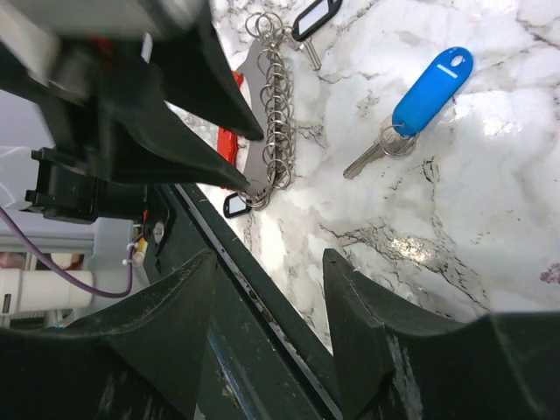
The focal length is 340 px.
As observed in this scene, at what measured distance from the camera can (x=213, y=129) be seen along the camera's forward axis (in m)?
0.367

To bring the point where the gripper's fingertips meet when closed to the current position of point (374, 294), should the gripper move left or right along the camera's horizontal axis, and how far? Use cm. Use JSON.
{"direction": "right", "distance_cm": 3.1}

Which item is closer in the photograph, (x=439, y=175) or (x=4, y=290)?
(x=439, y=175)

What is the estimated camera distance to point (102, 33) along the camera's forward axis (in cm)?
10.3

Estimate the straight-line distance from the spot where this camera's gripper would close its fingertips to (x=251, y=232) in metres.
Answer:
0.144

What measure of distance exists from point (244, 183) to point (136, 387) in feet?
0.488

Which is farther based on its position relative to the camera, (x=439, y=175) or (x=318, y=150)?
(x=318, y=150)

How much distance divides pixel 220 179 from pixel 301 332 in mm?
119

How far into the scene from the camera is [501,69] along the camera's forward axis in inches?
5.97

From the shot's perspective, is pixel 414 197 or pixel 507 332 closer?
pixel 507 332

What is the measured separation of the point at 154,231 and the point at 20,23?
0.363 metres

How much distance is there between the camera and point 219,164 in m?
0.181

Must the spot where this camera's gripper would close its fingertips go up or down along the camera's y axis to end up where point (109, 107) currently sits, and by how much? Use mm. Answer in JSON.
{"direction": "up", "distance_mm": 53}

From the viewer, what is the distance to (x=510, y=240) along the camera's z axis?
14.2 centimetres

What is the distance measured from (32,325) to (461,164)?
10.515 feet

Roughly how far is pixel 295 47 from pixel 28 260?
2.343 metres

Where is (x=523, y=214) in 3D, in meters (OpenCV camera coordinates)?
(0.099, 0.001, 0.139)

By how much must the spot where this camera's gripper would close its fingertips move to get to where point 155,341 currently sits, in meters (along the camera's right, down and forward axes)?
(-0.023, 0.011, -0.070)

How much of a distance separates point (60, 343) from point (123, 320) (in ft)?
0.099

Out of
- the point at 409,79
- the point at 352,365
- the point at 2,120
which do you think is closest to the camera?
the point at 352,365

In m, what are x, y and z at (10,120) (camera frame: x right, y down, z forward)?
(-0.479, -0.162, 0.600)

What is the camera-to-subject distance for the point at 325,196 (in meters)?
0.228

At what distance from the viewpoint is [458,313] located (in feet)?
0.509

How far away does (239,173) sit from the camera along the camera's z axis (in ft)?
0.657

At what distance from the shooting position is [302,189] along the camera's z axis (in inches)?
9.71

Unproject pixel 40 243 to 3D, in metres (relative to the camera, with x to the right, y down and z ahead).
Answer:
(-0.498, 0.066, 0.700)

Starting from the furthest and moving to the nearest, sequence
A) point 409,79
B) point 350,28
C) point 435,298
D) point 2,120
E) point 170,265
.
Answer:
point 2,120
point 170,265
point 350,28
point 409,79
point 435,298
